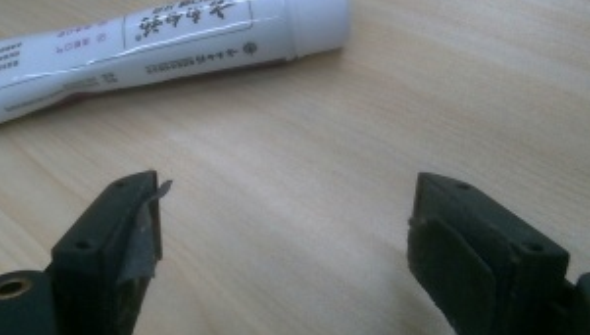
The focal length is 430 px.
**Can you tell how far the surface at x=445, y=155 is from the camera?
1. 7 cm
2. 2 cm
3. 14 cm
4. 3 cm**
3

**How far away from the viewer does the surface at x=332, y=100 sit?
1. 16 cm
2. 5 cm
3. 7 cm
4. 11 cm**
1

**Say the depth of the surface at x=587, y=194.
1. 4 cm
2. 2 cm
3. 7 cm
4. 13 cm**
4

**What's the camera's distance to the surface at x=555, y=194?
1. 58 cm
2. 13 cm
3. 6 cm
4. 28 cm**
2

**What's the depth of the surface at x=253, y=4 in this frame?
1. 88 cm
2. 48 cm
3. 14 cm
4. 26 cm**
3

